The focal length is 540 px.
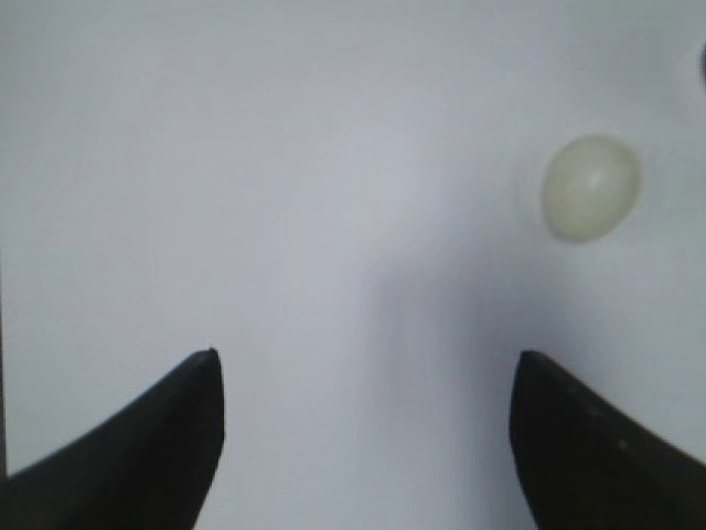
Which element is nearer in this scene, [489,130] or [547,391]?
[547,391]

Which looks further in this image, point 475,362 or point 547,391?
point 475,362

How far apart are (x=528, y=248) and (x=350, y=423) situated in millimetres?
168

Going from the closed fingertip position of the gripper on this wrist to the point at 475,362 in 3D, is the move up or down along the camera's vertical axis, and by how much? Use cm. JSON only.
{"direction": "down", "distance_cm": 4.2}

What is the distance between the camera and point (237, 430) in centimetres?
38.0

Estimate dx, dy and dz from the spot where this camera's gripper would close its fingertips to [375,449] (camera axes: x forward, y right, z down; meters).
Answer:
(0.254, 0.013, 0.104)

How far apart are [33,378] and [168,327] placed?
0.106 metres

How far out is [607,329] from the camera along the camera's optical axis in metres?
0.355

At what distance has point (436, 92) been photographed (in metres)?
0.353

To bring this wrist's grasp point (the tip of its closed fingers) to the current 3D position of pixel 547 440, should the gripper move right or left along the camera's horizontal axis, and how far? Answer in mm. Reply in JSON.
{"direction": "right", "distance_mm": 33}

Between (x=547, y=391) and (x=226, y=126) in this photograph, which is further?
(x=226, y=126)

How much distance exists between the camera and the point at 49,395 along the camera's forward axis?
1.278 feet

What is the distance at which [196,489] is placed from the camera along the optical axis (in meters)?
0.104

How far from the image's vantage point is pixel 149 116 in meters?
0.369

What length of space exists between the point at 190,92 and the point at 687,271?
34.3 centimetres

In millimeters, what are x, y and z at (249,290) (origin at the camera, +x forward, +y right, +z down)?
(372, -71, 30)

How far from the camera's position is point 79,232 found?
0.379 metres

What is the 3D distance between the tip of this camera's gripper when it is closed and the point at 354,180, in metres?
0.254

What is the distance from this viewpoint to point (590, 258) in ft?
1.156

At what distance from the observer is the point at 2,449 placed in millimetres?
395

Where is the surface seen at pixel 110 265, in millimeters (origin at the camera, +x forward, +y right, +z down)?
(379, -168, 13)

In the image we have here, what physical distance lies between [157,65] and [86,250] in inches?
5.33

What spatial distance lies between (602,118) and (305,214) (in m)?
0.200

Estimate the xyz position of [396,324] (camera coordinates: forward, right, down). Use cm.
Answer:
(36.6, 2.9, 5.2)

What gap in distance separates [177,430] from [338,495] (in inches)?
12.53
